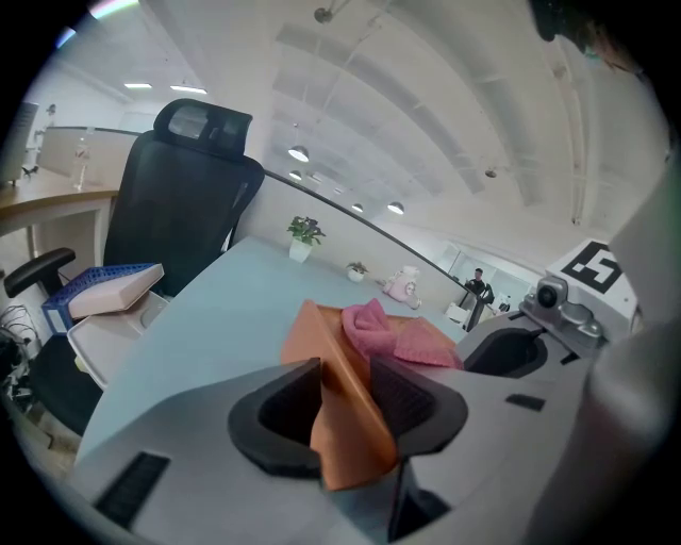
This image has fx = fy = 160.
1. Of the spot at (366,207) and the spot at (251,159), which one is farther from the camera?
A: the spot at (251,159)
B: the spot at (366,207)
B: the spot at (366,207)
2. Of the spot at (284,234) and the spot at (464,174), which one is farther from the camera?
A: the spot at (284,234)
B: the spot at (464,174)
B: the spot at (464,174)
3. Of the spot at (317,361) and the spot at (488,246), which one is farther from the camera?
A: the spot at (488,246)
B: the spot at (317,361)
A: the spot at (488,246)
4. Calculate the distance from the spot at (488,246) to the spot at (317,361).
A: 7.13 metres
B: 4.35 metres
B: 4.35 metres
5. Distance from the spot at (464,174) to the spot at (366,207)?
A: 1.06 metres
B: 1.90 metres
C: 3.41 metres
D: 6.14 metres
C: 3.41 metres
